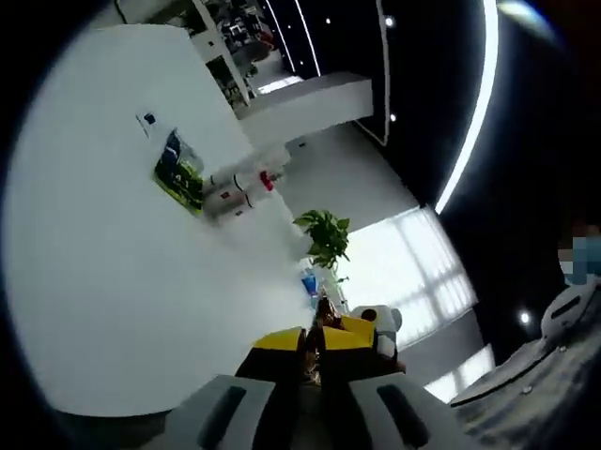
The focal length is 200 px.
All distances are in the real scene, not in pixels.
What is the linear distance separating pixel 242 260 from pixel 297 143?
355.9 centimetres

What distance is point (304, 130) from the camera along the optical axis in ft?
8.675

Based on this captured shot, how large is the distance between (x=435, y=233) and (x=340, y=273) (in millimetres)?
1484

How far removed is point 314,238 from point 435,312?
80.13 inches

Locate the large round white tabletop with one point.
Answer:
(103, 281)

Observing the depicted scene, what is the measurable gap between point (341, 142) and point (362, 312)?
3653 mm

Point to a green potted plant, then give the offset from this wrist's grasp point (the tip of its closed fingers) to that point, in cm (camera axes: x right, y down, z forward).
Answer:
(324, 238), offset (9.0, -4.3, 101.7)

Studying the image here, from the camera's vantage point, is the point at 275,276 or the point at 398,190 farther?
the point at 398,190

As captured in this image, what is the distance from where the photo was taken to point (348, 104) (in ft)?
7.835

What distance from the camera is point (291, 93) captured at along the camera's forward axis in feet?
7.272

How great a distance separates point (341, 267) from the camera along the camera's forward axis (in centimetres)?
252.3

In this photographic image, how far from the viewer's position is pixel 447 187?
182.1cm

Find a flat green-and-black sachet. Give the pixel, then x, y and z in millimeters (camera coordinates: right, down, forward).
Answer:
[180, 174], at (-217, -106, 273)

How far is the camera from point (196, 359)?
0.563 ft

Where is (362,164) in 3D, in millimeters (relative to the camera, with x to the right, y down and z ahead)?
(893, -1213, 3066)

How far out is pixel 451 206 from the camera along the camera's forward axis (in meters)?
2.394

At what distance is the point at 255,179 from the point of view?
353 mm

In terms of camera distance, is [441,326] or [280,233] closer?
[280,233]

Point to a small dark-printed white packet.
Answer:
(148, 120)

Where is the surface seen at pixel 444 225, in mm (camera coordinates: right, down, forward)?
(1985, -175, 2422)

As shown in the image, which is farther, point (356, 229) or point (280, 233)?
point (356, 229)

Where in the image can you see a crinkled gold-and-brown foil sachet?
(321, 314)
